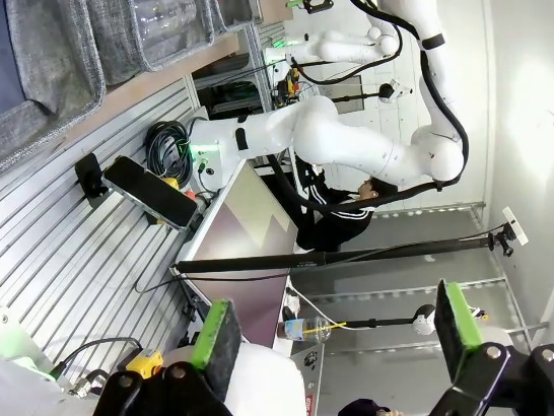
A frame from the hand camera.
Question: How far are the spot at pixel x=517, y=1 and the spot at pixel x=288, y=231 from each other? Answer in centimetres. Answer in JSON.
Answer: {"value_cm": 263.9}

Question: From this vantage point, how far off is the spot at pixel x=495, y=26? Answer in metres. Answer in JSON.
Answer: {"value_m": 2.596}

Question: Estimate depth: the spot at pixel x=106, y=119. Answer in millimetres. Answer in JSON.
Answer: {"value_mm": 447}

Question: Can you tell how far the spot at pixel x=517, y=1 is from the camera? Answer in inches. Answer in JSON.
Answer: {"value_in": 83.0}

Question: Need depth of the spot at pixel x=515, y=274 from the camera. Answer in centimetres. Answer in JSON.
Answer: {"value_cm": 291.3}

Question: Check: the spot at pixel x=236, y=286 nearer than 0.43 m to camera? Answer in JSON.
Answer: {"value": false}

